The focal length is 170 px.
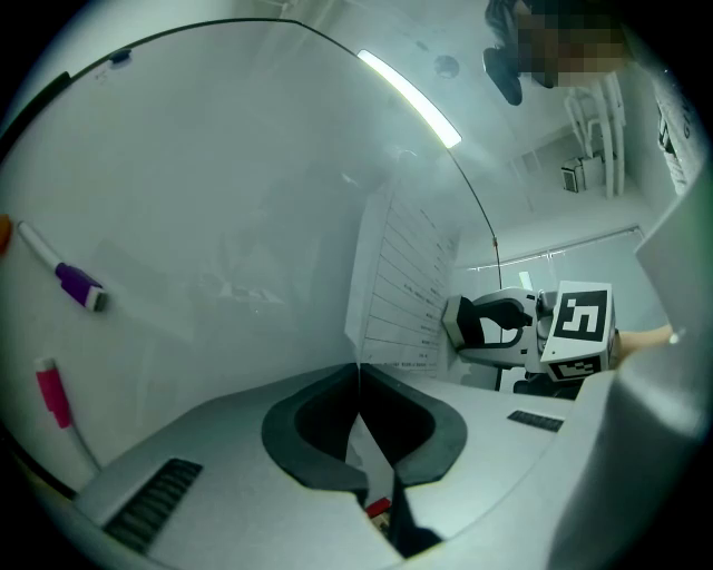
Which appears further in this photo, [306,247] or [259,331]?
[306,247]

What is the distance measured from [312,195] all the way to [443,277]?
209mm

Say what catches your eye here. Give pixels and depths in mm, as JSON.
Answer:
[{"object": "paper", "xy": [406, 278], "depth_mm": 171}]

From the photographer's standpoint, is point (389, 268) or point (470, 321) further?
point (470, 321)

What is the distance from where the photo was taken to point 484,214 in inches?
24.54

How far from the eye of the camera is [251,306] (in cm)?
9.0

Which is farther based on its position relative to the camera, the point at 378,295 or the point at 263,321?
the point at 378,295

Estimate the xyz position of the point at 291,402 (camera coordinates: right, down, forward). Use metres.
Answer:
(-0.027, 0.050, 0.060)

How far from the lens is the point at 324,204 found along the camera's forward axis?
0.421 ft

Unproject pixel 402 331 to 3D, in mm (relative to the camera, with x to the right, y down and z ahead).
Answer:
(46, 47, 160)

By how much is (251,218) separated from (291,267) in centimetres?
4.1

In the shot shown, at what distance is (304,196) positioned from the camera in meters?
0.12

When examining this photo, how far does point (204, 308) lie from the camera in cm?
7.3

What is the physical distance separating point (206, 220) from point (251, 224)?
0.03m

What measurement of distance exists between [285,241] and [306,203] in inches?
1.42

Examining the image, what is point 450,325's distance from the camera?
21.1 centimetres

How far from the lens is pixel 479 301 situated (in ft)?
0.75

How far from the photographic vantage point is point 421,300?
0.19m
